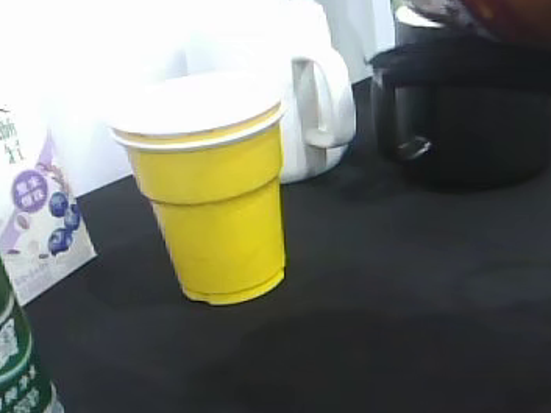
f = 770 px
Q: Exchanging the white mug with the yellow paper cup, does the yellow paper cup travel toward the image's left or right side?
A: right
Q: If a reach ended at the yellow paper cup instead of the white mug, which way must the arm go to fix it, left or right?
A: right
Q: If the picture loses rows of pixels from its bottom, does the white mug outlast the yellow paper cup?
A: yes
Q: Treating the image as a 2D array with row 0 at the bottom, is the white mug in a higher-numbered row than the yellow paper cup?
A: yes
